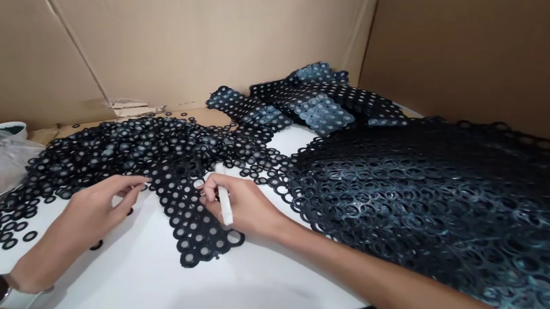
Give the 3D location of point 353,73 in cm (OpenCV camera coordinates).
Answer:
(25.5, -35.0, 74.4)

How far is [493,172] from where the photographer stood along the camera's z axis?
1.411 ft

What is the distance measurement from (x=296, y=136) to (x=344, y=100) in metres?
0.159

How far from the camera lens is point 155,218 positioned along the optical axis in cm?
38.1

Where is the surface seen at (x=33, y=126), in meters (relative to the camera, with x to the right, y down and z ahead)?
(-0.652, -0.085, 0.480)

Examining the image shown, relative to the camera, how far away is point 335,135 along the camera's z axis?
58.9cm

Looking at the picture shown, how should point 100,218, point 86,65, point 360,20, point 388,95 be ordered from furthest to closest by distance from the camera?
point 388,95 > point 360,20 > point 86,65 > point 100,218

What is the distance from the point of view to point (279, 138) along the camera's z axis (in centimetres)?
56.9

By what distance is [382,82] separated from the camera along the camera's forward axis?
0.780 m

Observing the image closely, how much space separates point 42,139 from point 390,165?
0.798 m

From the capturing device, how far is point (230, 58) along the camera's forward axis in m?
0.541

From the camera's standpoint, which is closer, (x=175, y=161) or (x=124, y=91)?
(x=175, y=161)

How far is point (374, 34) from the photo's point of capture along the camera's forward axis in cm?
62.8

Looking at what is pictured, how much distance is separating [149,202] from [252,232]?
209mm

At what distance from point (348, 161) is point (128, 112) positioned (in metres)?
0.618

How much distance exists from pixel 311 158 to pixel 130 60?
0.524 metres

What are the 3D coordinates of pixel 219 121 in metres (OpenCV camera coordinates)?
(-0.151, -0.116, 0.591)

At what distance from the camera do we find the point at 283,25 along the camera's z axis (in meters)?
0.509

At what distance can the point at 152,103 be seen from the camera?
576mm

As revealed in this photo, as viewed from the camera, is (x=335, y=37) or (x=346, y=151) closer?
(x=346, y=151)

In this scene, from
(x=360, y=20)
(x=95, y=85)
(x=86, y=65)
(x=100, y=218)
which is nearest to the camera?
(x=100, y=218)

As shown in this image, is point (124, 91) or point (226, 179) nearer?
point (226, 179)

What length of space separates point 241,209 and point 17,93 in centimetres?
62.2
